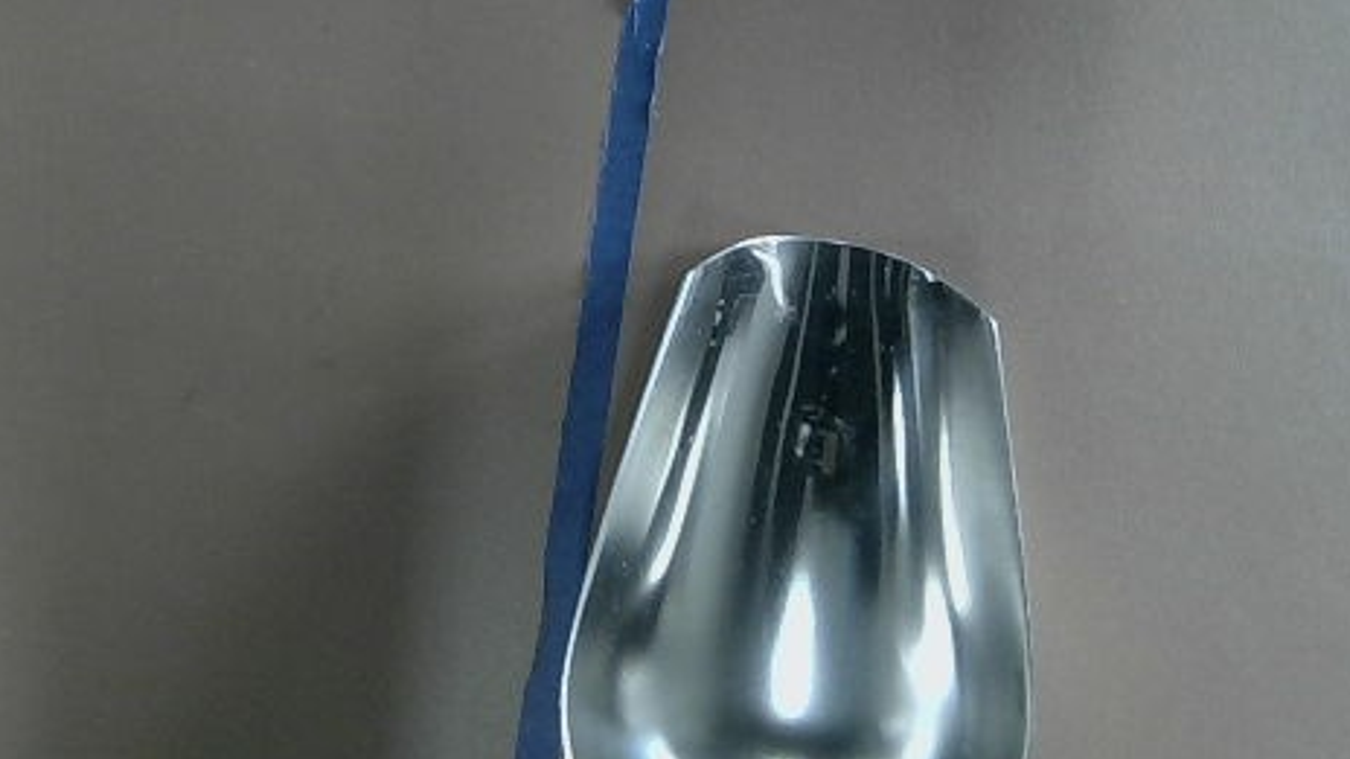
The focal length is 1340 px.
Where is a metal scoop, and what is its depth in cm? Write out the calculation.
Pixel: (801, 661)
Endpoints: (594, 556), (1025, 642)
Span in the image = √((1025 - 594)² + (642 - 556)²) = 439 px
Actual span ≈ 9.5 cm
Depth = focal length · actual span / span in the image = 1340 · 9.5 / 439 = 29.0 cm
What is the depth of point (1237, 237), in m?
0.320
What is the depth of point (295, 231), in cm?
31.6
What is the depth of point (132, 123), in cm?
31.6
